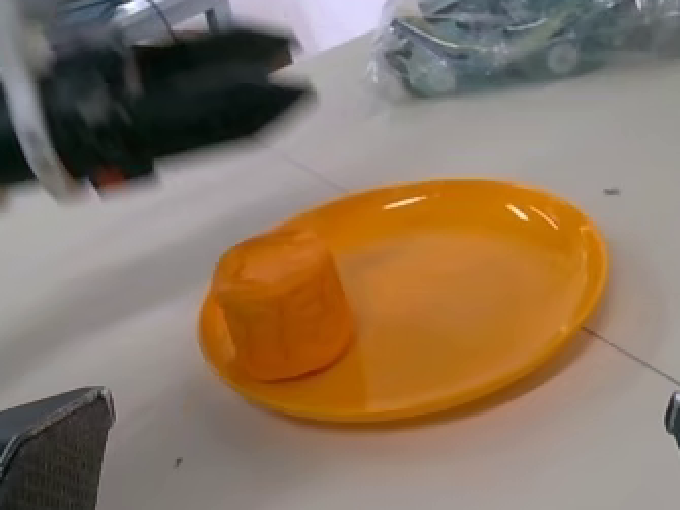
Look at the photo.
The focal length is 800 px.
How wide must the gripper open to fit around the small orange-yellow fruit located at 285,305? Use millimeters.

about 54 mm

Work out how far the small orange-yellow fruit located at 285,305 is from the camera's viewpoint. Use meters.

about 0.346 m

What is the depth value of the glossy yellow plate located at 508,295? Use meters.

about 0.379 m

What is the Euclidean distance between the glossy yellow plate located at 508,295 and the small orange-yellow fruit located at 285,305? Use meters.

about 0.111 m

